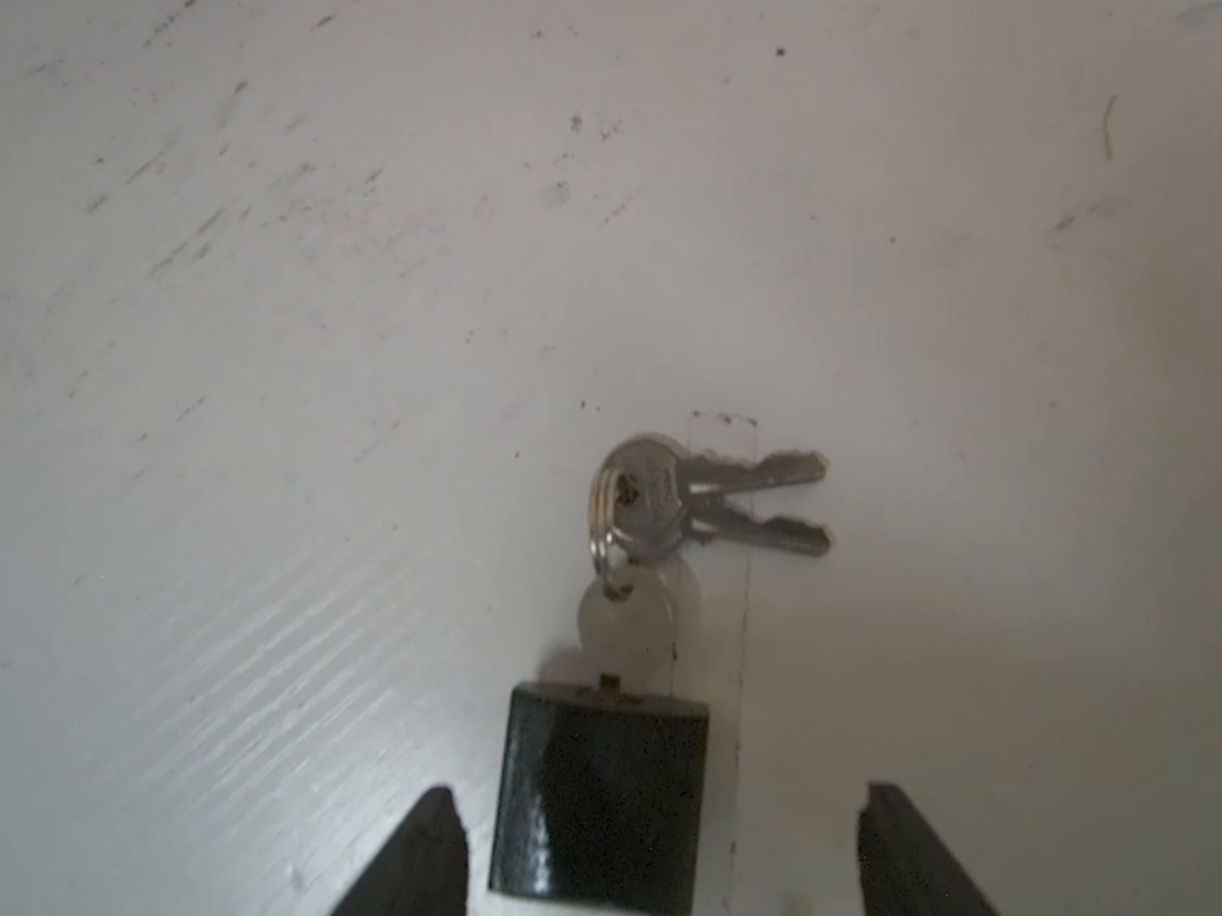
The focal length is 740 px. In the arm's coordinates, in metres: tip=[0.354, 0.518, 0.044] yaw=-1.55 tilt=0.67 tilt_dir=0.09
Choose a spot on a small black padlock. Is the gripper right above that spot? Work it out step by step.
Small black padlock: at (598, 796)
Spot straight below the gripper: (662, 783)
Gap right in the picture ≈ -0.010 m
Gap up in the picture ≈ -0.002 m
Picture right, in the arm's axes = (cos(yaw), sin(yaw)) = (cos(-1.55), sin(-1.55)) = (0.021, -1.000)
Picture up, in the arm's axes = (-sin(yaw), cos(yaw)) = (1.000, 0.021)
Move = gap right × picture right + gap up × picture up = -0.010 × (0.021, -1.000) + (-0.002) × (1.000, 0.021) = (-0.002, 0.010) m
Goal = tip + move = (0.354, 0.518) + (-0.002, 0.010) = (0.352, 0.528) m
Distance to move = √((-0.002)² + 0.010²) = 0.010 m
Lined up (within 0.02 m)? 0.010 < 0.02, so yes
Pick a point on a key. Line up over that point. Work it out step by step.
Key: at (638, 619)
Spot straight below the gripper: (662, 783)
Gap right in the picture ≈ -0.005 m
Gap up in the picture ≈ 0.023 m
Picture right, in the arm's axes = (cos(yaw), sin(yaw)) = (cos(-1.55), sin(-1.55)) = (0.021, -1.000)
Picture up, in the arm's axes = (-sin(yaw), cos(yaw)) = (1.000, 0.021)
Move = gap right × picture right + gap up × picture up = -0.005 × (0.021, -1.000) + 0.023 × (1.000, 0.021) = (0.023, 0.005) m
Goal = tip + move = (0.354, 0.518) + (0.023, 0.005) = (0.377, 0.523) m
Distance to move = √(0.023² + 0.005²) = 0.024 m
Lined up already (within 0.02 m)? 0.024 ≥ 0.02, so no
